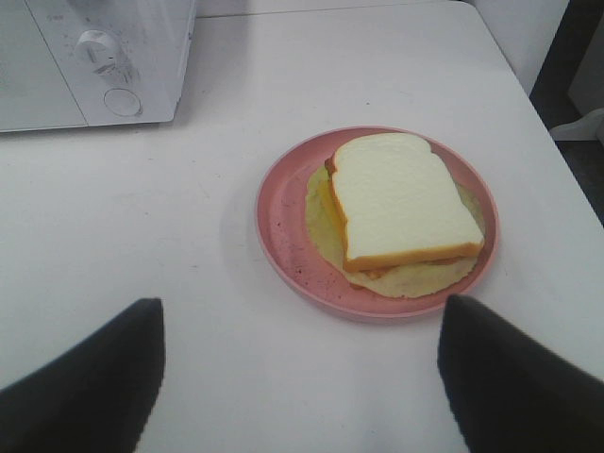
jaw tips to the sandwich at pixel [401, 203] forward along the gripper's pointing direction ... 0.26 metres
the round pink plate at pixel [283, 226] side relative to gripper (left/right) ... Left
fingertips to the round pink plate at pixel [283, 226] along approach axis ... 0.30 metres
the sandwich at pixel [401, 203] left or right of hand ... Right
